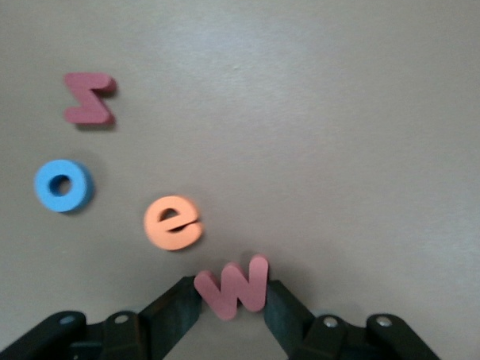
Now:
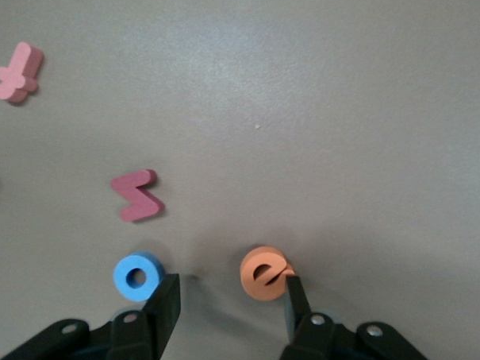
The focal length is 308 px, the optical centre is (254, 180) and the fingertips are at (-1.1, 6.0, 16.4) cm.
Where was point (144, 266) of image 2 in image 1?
[72, 175]
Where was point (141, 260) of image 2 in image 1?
[72, 167]
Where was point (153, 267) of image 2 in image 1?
[82, 178]
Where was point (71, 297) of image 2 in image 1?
out of view
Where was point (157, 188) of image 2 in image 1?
[113, 100]
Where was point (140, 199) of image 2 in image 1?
[90, 103]
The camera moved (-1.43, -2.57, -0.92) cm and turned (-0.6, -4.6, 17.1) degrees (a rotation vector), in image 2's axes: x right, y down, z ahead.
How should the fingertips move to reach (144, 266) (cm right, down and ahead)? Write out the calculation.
Same point in image 1: (72, 175)
Lens distortion: small
Corrected for the turn = (72, 175) rotated by (0.6, 4.6, -17.1) degrees = (109, 220)
Parallax in y = 220 - 266 = -46 px
Pixels from centre = 220 - 180 = 40 px
Depth = (focal length × move down - pixels from centre × move ahead) / parallax = (308 × (-2.57) - 40 × (-0.92)) / (-46) = (-791.56 - (-36.8)) / (-46) = -754.76 / (-46) = 16.4 cm
Right of the camera = (x - centre x) × depth / focal length = (144 - 254) × 16.4 / 308 = -5.9 cm
Down from the camera = (y - centre y) × depth / focal length = (266 - 180) × 16.4 / 308 = 4.6 cm
Offset = (right, down, depth) - fingertips = (-5.9, 4.6, 16.4) - (-1.1, 6.0, 16.4) = (-4.8, -1.4, 0.0) cm
If I closed now, would that point be between the fingertips? maybe
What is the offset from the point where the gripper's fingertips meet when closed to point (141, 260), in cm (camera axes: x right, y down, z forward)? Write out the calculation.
Same point in image 1: (72, 167)
Lens distortion: small
Corrected for the turn = (72, 167) rotated by (0.6, 4.6, -17.1) degrees = (107, 213)
Parallax in y = 213 - 260 = -47 px
Pixels from centre = 213 - 180 = 33 px
Depth = (focal length × move down - pixels from centre × move ahead) / parallax = (308 × (-2.57) - 33 × (-0.92)) / (-47) = (-791.56 - (-30.36)) / (-47) = -761.2 / (-47) = 16.2 cm
Right of the camera = (x - centre x) × depth / focal length = (141 - 254) × 16.2 / 308 = -5.9 cm
Down from the camera = (y - centre y) × depth / focal length = (260 - 180) × 16.2 / 308 = 4.2 cm
Offset = (right, down, depth) - fingertips = (-5.9, 4.2, 16.2) - (-1.1, 6.0, 16.4) = (-4.8, -1.8, -0.2) cm
If I closed now, would that point be between the fingertips? no
